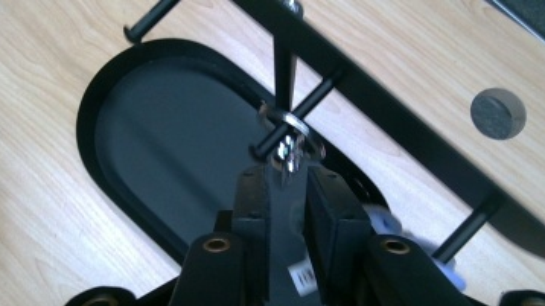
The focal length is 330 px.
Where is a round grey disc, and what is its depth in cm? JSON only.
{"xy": [497, 113], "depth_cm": 30.2}
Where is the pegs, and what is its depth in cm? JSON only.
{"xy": [311, 98], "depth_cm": 11.6}
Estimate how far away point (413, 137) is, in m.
0.110
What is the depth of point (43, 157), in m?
0.305
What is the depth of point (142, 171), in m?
0.299
